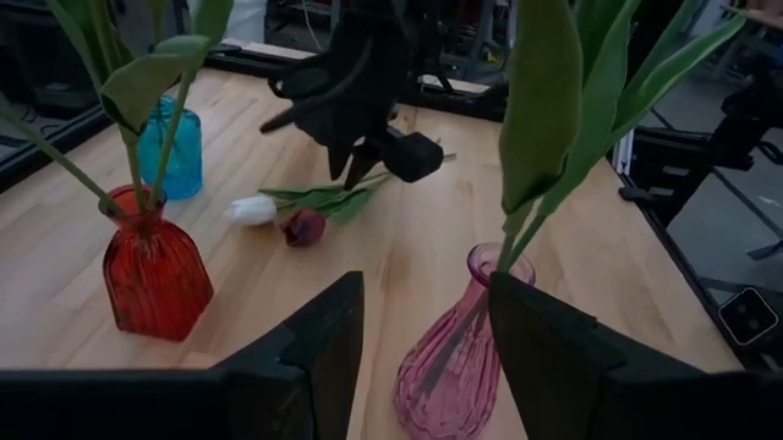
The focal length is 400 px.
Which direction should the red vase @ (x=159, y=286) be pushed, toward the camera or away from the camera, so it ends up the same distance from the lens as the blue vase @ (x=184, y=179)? away from the camera
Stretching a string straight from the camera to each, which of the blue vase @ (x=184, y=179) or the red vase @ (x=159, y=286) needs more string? the blue vase
